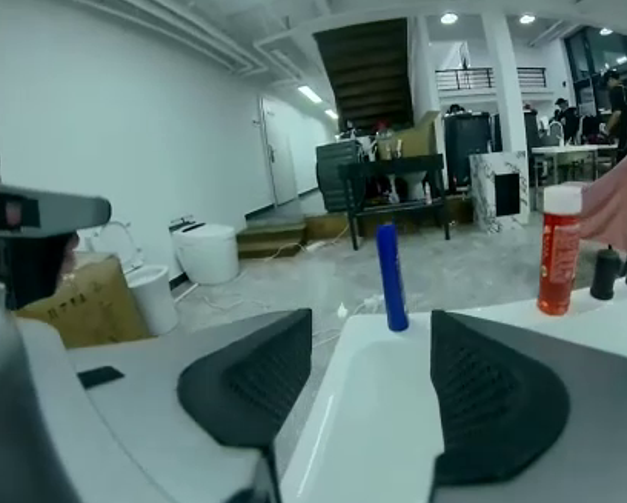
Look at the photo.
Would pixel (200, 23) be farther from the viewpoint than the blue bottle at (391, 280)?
Yes.
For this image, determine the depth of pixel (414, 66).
2.6 metres.
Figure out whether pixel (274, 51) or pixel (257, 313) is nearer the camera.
Pixel (257, 313).
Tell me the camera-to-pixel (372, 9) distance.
1.7 metres.
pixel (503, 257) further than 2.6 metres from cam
No.
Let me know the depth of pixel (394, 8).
1.6 metres.
